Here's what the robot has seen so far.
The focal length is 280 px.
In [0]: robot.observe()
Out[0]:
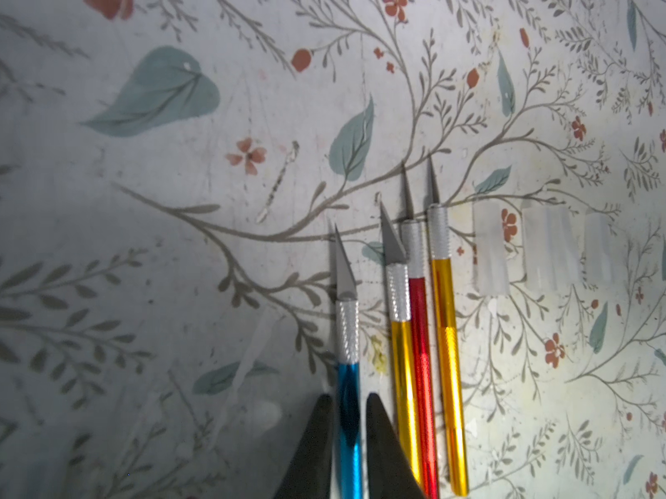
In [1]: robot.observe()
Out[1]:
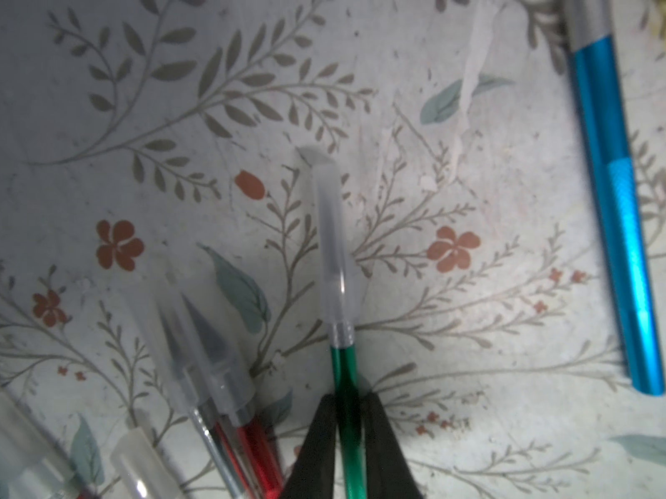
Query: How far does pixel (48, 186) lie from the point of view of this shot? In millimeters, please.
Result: 88 millimeters.
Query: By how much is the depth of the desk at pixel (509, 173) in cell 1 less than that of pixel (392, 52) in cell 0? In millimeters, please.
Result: 36 millimeters.
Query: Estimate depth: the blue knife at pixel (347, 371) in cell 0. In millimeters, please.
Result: 94 millimeters.
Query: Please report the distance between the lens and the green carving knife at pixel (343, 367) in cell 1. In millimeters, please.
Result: 85 millimeters.
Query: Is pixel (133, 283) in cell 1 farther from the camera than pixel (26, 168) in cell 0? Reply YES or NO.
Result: YES.
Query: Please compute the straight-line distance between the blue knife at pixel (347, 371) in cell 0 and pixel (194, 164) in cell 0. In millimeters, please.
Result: 76 millimeters.
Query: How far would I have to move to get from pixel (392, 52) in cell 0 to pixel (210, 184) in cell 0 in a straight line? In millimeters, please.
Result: 85 millimeters.
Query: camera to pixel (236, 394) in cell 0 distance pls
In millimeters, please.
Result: 84 millimeters.
